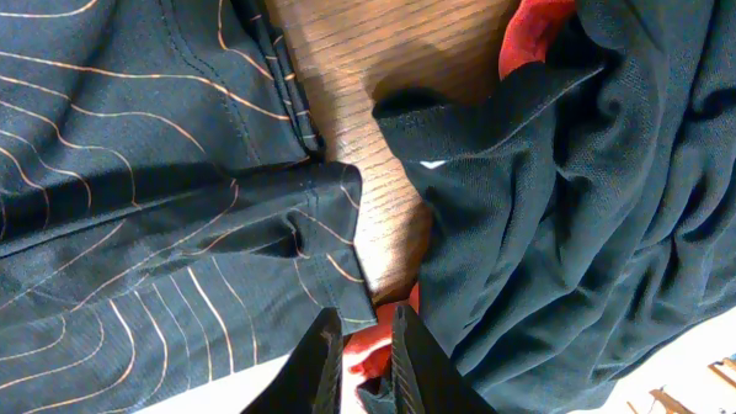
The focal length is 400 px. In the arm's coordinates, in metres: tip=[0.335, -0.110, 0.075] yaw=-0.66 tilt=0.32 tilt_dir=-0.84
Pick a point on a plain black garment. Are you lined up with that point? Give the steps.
Plain black garment: at (591, 194)
Going straight down, the gripper lands at: (309, 201)
Offset right in the image ≈ 0.103 m
Offset up in the image ≈ 0.004 m
Image right, in the arm's axes = (cos(yaw), sin(yaw)) = (cos(-0.66), sin(-0.66)) = (0.790, -0.613)
Image up, in the arm's axes = (-sin(yaw), cos(yaw)) = (0.613, 0.790)
Move = offset right · image right + offset up · image up = 0.103 · (0.790, -0.613) + 0.004 · (0.613, 0.790) = (0.084, -0.060) m
New position = tip + move = (0.335, -0.110) + (0.084, -0.060) = (0.419, -0.170) m
Length of the move = √(0.084² + (-0.060)²) = 0.103 m
Lined up (within 0.02 m)? 0.103 ≥ 0.02, so no
